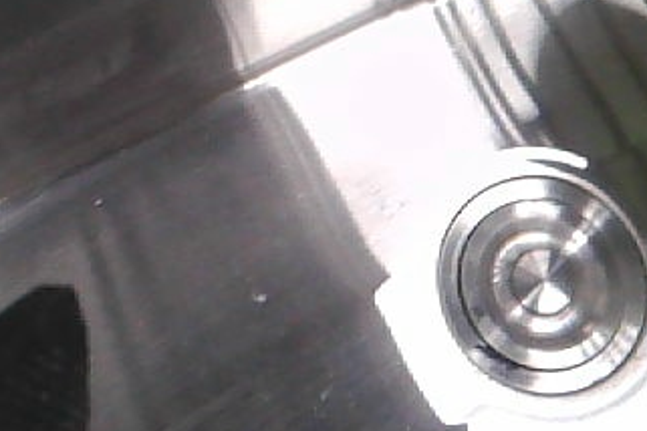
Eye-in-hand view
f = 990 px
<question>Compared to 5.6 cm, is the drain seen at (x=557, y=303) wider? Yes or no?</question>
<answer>Yes.</answer>
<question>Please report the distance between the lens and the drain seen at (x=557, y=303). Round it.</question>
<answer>19 in.</answer>
